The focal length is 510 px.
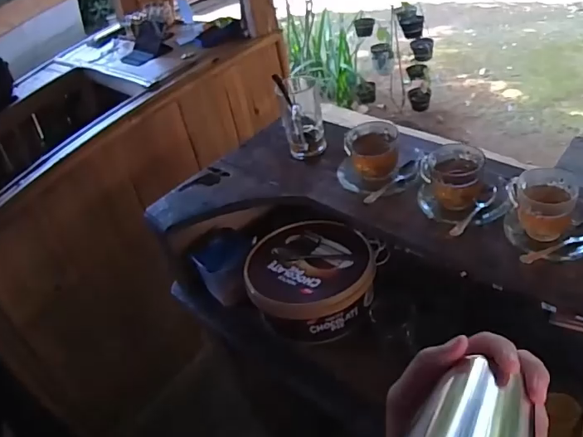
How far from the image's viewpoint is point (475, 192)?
0.681 metres

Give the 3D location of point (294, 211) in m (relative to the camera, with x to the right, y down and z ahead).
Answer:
(0.005, -0.011, 0.853)

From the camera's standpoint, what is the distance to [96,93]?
2.120 m

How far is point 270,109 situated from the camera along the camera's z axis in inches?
70.99

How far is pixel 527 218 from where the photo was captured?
1.940 feet

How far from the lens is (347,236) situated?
0.798m

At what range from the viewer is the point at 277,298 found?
0.736 m

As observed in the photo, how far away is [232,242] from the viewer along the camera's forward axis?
0.831 meters

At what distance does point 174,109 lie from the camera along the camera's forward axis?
5.098 ft

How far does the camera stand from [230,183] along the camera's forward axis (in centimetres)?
89.0
